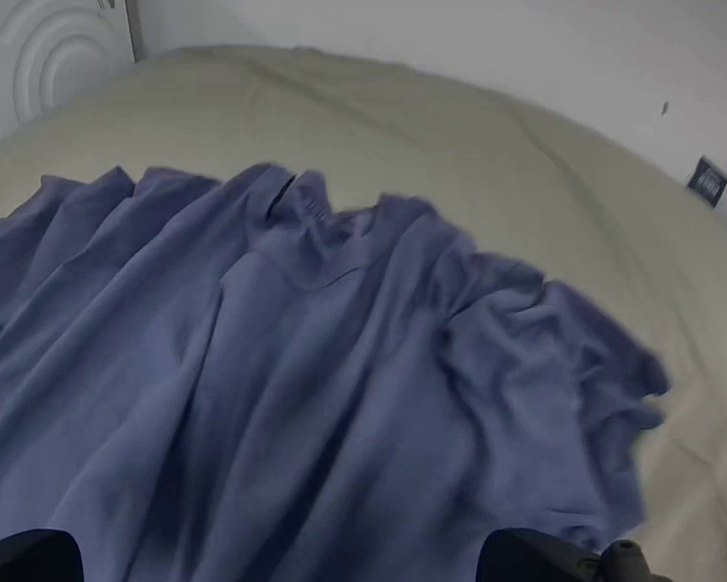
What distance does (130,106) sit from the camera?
0.368m

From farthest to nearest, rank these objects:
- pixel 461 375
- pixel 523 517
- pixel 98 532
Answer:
1. pixel 461 375
2. pixel 523 517
3. pixel 98 532

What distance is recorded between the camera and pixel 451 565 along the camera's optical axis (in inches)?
4.64

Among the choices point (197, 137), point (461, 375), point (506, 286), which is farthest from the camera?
point (197, 137)

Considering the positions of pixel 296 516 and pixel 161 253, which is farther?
pixel 161 253

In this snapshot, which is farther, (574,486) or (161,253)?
(161,253)

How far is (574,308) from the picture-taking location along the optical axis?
0.216 meters

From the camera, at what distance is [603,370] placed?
192 millimetres

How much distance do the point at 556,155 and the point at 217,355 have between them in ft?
1.417

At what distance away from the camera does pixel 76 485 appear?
0.100 meters

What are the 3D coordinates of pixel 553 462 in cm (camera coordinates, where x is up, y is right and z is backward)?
(-7.7, 9.7, -15.5)

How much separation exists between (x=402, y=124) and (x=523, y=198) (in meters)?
0.143

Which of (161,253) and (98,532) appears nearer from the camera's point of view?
(98,532)

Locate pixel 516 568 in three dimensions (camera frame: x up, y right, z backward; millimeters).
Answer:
(-60, 39, -65)

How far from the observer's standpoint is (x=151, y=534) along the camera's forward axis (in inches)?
4.07

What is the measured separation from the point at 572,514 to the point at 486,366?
87mm

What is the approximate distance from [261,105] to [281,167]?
0.489 feet

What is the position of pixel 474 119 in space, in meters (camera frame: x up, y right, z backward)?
(0.208, 0.141, -0.417)

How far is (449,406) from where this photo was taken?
0.166 m

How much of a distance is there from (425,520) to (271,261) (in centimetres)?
15.0

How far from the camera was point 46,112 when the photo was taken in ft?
1.251

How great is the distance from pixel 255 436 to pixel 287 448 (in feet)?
0.046

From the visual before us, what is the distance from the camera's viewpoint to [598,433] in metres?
0.167
